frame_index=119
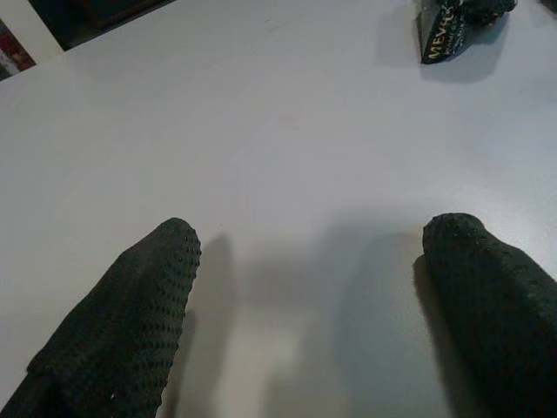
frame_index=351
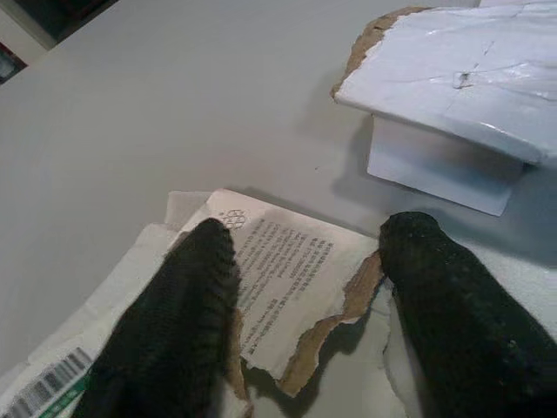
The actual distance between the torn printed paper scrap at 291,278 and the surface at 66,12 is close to 100.8 cm.
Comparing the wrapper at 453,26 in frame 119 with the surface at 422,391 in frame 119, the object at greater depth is the wrapper at 453,26 in frame 119.
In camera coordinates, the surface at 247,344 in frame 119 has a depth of 10.0 cm.
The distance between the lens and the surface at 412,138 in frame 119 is 13.8 cm.
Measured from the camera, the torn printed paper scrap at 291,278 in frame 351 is 9.8 cm away.
